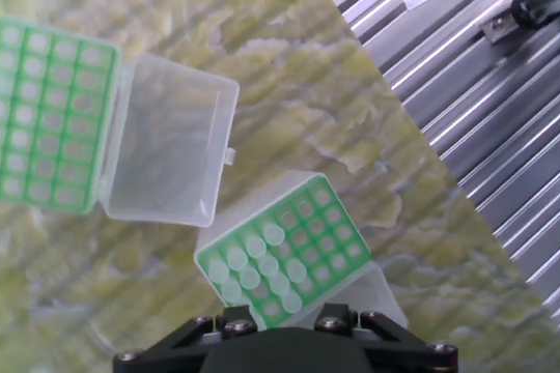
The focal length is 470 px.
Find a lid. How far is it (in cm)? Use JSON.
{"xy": [168, 151], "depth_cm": 48.1}
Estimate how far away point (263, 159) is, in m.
0.503
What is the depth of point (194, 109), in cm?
48.3
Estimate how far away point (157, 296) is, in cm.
49.3
